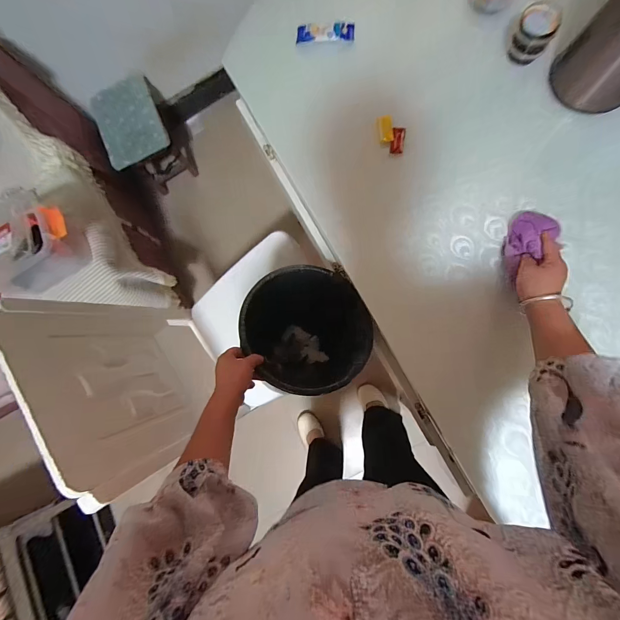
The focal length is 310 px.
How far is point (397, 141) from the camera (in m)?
0.606
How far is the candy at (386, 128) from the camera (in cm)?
60.4
